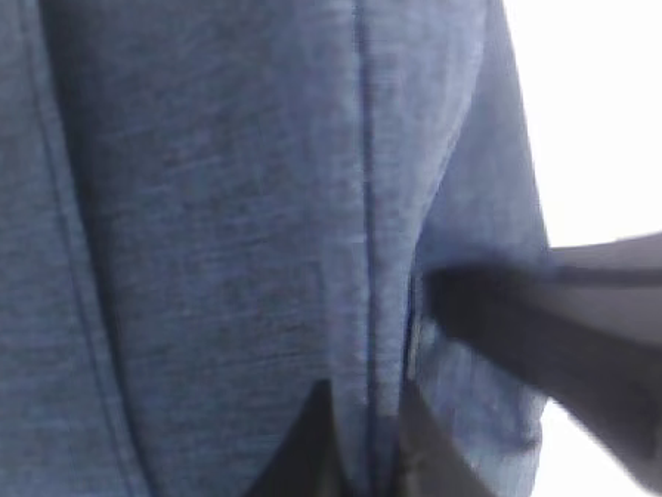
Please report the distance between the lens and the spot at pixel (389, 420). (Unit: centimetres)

It's about 9.9 cm away.

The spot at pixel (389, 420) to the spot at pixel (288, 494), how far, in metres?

It comes to 0.021 m.

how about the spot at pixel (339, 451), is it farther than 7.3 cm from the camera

Yes.

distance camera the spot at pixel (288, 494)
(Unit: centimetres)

8.3 cm.

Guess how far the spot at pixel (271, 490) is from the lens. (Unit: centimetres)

The depth is 8.4 cm.

